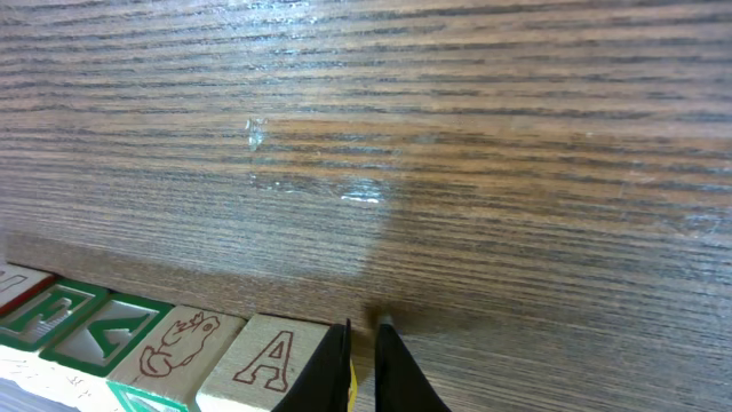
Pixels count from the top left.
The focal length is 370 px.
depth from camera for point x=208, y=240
106 mm.
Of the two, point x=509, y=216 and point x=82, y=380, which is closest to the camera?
Point x=509, y=216.
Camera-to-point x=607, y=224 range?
68 mm.
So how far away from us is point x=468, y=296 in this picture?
87 mm.
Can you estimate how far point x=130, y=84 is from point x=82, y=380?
90 mm.
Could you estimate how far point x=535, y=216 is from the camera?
72 mm.
